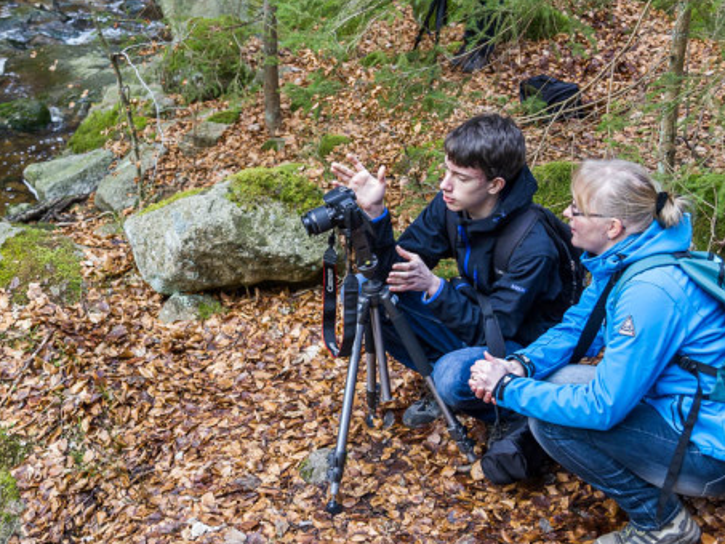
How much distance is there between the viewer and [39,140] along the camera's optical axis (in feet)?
36.9

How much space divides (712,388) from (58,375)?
438 centimetres

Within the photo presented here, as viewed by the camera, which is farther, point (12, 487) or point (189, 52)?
point (189, 52)

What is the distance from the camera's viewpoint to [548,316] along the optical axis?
145 inches

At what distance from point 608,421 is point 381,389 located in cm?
156

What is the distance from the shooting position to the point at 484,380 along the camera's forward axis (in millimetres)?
3024

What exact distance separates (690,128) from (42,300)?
6.65 meters

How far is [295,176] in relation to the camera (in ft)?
18.6

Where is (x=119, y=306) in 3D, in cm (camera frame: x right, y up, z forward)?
(-218, -31, 559)

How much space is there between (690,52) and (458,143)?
7.16 m

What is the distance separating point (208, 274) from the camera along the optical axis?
18.2 feet

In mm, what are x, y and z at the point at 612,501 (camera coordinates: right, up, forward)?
(1292, -1191, 3355)

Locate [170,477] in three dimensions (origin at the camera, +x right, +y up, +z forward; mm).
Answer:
(-1258, -1345, 4111)

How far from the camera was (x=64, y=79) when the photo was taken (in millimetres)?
13168

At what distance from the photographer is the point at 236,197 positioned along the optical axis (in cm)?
547

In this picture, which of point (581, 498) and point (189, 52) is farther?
point (189, 52)

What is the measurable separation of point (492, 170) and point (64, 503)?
3.47 m

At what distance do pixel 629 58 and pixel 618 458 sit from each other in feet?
26.2

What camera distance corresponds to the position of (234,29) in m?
7.91

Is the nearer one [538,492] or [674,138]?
[538,492]

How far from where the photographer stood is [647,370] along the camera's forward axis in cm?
261

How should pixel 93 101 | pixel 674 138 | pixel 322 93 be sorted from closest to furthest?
pixel 674 138 → pixel 322 93 → pixel 93 101

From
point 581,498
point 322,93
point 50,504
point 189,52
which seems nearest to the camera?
point 581,498
